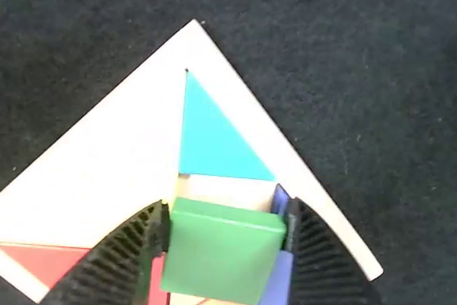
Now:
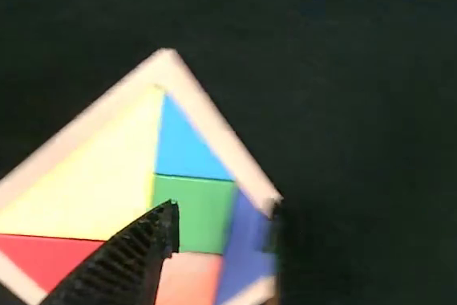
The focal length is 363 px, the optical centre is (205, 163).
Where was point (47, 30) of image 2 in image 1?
[65, 2]
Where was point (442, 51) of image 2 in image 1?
out of view
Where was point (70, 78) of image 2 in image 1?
[93, 61]
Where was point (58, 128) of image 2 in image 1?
[78, 120]
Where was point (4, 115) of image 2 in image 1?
[16, 104]
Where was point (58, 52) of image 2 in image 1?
[78, 30]
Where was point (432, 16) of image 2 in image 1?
out of view
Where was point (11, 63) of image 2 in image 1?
[23, 42]
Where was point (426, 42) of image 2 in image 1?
out of view
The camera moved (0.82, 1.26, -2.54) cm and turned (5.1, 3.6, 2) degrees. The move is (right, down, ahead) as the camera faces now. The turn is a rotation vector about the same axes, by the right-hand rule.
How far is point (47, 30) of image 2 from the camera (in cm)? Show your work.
In image 1: (65, 2)
Lens distortion: small
With the camera's turn undone = (65, 2) rotated by (-5.1, -3.6, -2) degrees = (38, 41)
Parallax in y = 41 - 30 = 11 px
Pixels from centre = 41 - 163 = -122 px
Depth = (focal length · move down - pixels from centre · move ahead) / parallax = (363 · 1.26 - (-122) · (-2.54)) / 11 = (457.38 - 309.88) / 11 = 147.5 / 11 = 13.4 cm
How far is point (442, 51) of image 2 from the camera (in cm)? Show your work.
In image 1: out of view, so can't triangulate
Estimated depth ≈ 16.5 cm
